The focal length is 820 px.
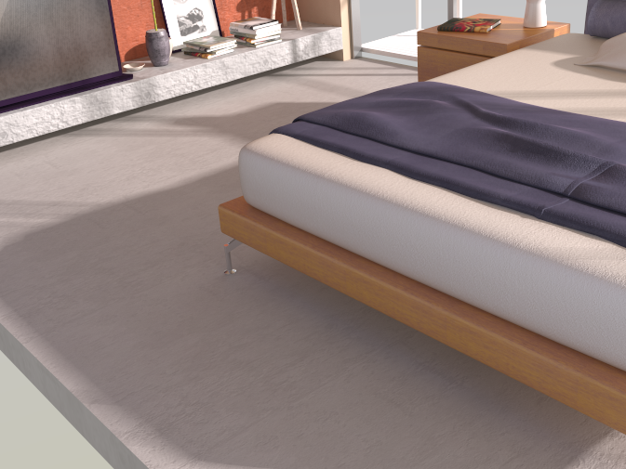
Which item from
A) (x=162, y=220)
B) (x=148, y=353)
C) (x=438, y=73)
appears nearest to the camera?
(x=148, y=353)

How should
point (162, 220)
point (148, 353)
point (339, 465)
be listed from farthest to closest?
1. point (162, 220)
2. point (148, 353)
3. point (339, 465)

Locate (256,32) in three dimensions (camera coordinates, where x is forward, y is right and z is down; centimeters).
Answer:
(591, -41, -147)

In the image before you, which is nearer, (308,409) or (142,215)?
(308,409)

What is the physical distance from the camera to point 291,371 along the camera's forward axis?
277cm

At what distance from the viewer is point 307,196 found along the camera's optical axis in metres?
2.88

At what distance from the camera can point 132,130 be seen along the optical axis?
529cm

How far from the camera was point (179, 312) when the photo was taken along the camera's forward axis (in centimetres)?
317

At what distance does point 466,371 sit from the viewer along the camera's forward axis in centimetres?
270

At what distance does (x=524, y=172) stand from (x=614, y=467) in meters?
0.90

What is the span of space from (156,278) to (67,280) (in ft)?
1.29

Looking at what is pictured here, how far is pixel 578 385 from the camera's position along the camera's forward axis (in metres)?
2.18

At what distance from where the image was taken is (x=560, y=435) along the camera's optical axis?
240 centimetres

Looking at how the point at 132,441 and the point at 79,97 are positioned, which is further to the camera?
the point at 79,97

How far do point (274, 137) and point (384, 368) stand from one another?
101 centimetres

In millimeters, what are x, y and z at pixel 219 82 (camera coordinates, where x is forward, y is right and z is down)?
(5782, -658, -1079)

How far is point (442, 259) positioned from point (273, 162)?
0.83 metres

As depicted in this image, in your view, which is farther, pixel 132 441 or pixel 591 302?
pixel 132 441

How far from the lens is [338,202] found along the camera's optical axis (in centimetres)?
276

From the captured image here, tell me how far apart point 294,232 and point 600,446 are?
1.25m

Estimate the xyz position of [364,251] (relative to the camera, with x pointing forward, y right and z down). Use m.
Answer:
(2.75, 0.17, 0.06)

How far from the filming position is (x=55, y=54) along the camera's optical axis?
16.5 ft

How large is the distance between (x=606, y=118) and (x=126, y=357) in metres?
1.97
